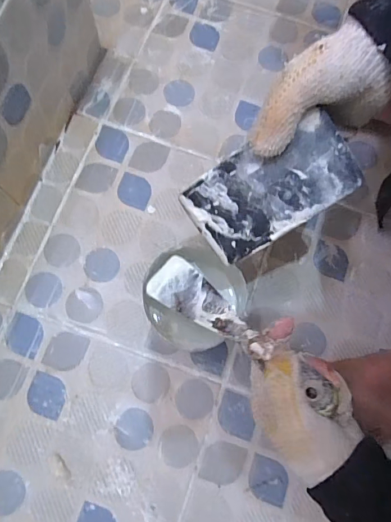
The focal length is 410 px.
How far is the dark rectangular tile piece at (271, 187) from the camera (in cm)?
32.7
